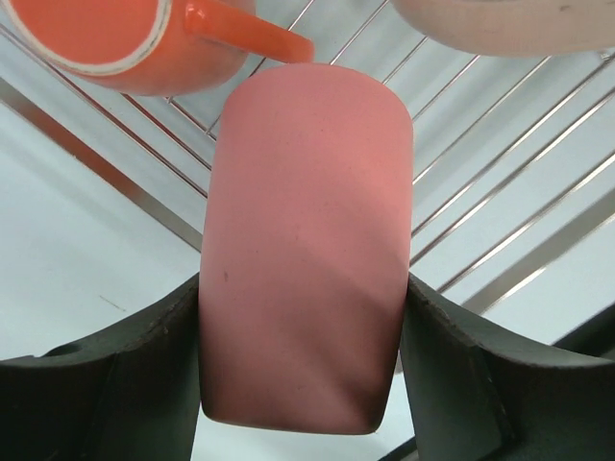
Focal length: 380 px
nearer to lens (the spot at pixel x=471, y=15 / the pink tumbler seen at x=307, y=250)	The pink tumbler seen at x=307, y=250
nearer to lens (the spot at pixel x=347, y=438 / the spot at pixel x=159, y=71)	The spot at pixel x=159, y=71
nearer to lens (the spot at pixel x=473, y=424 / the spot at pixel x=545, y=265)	The spot at pixel x=473, y=424
